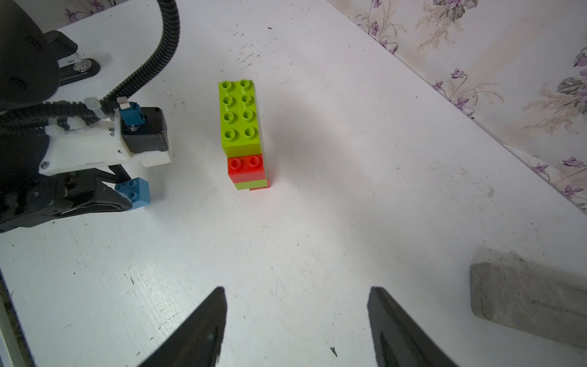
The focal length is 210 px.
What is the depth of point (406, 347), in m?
0.066
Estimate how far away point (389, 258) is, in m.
0.299
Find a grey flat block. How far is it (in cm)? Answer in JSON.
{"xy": [523, 298], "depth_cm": 26.2}
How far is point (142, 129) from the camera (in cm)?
18.4
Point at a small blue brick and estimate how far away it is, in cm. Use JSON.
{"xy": [136, 190], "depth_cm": 27.7}
